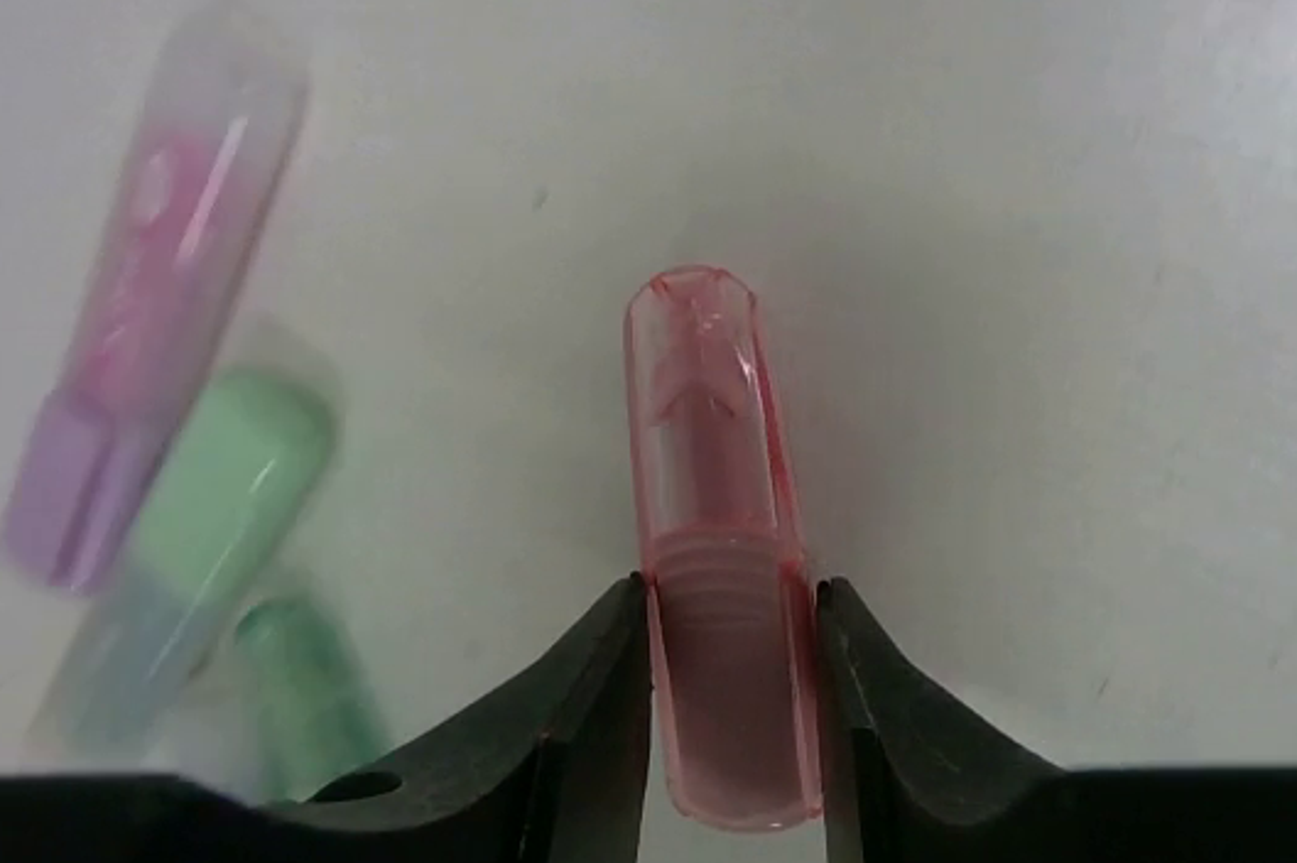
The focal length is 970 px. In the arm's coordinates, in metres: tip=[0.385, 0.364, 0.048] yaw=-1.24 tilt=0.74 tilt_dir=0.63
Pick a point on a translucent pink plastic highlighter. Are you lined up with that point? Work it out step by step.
Translucent pink plastic highlighter: at (707, 447)
Spot straight below the gripper: (738, 600)
Offset right in the image ~ -0.004 m
Offset up in the image ~ 0.025 m
Image right, in the arm's axes = (cos(yaw), sin(yaw)) = (cos(-1.24), sin(-1.24)) = (0.325, -0.946)
Image up, in the arm's axes = (-sin(yaw), cos(yaw)) = (0.946, 0.325)
Move = offset right * image right + offset up * image up = -0.004 * (0.325, -0.946) + 0.025 * (0.946, 0.325) = (0.022, 0.012) m
Goal = tip + move = (0.385, 0.364) + (0.022, 0.012) = (0.407, 0.376) m
Distance to move = sqrt(0.022**2 + 0.012**2) = 0.025 m
Lined up (within 0.02 m)? 0.025 >= 0.02, so no
